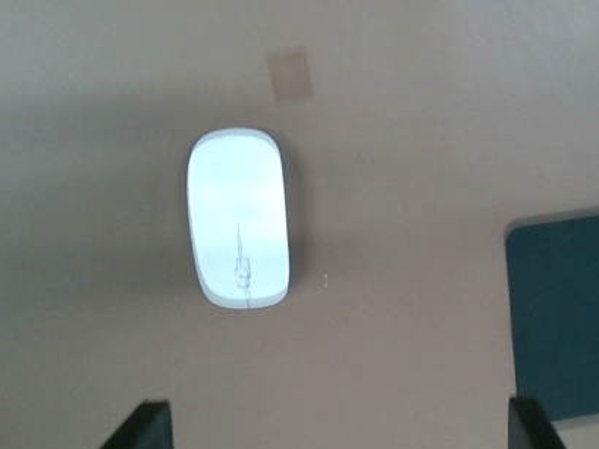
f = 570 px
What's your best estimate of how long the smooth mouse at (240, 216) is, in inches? It measures roughly 4.7in.
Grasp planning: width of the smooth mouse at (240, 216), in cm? Just about 6.2cm.
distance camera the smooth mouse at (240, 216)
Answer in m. About 0.357m from the camera.
